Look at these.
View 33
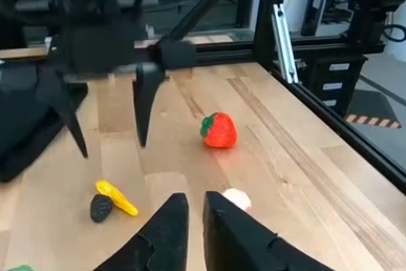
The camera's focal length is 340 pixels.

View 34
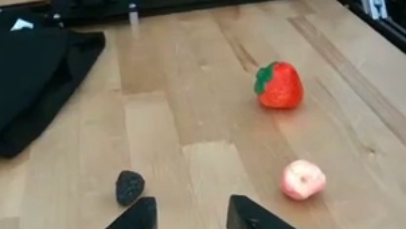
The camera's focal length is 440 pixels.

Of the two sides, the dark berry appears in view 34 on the left.
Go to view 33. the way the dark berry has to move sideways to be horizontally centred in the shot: right.
